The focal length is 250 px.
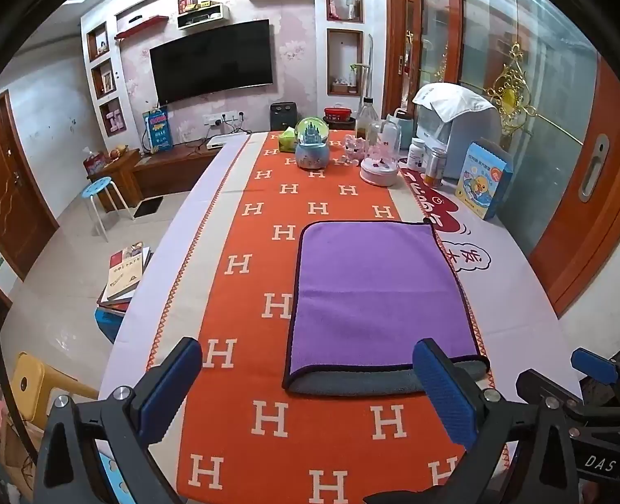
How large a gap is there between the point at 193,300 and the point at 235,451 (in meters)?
0.254

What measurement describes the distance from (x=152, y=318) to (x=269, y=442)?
27.9 cm

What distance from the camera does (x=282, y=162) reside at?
0.752 m

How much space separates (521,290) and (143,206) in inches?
104.22

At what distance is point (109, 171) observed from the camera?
5.591ft

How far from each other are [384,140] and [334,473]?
681 millimetres

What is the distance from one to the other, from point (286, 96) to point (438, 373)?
92.08 inches

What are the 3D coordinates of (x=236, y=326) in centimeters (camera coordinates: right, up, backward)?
(-11.1, -11.1, -35.7)

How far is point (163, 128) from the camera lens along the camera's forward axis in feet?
6.349

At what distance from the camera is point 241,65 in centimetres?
164.7

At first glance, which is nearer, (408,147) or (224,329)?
(224,329)

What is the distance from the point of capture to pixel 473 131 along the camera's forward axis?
1.844 ft

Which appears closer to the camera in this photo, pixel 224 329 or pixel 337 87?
pixel 224 329

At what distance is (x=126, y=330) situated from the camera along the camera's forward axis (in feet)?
1.116

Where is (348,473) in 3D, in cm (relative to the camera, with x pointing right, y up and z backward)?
(4.8, -25.6, -20.6)

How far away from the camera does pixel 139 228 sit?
1774 millimetres

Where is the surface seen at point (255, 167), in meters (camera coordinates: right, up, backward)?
(-0.166, 0.261, -0.736)

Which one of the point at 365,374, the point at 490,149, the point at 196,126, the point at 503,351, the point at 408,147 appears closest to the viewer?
the point at 365,374

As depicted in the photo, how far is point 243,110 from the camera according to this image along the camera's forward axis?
1.989 m

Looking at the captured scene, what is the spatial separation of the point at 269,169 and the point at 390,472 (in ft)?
2.481

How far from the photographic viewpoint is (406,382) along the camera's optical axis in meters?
0.275

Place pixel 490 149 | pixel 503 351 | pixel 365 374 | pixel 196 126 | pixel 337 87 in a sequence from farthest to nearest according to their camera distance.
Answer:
pixel 196 126 > pixel 337 87 > pixel 490 149 > pixel 503 351 > pixel 365 374

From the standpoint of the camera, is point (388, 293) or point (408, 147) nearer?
point (388, 293)
